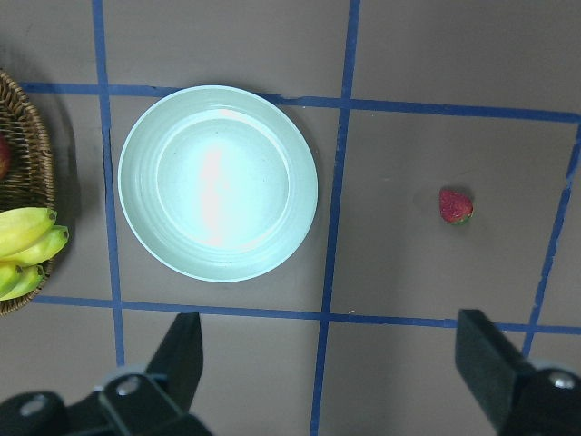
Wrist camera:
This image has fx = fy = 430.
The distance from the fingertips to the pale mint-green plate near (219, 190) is 0.296 m.
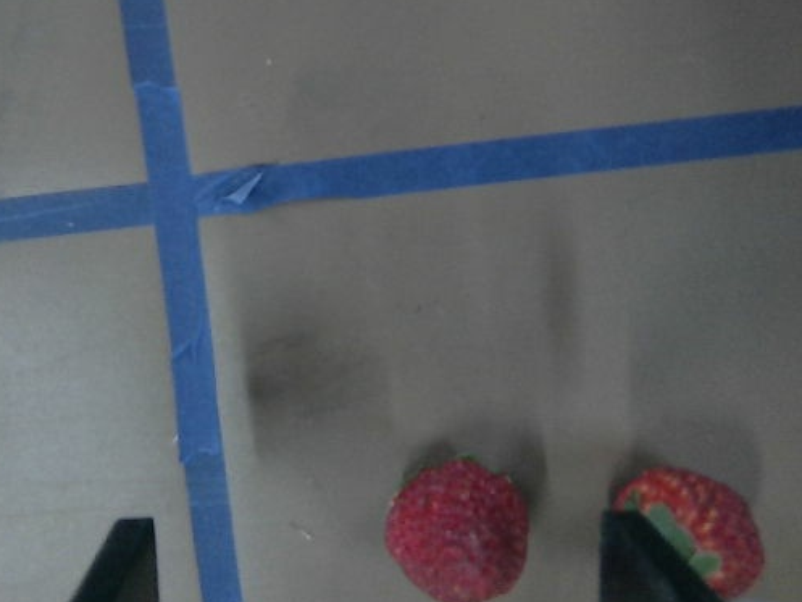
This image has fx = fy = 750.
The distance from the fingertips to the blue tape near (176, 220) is 0.082 m.
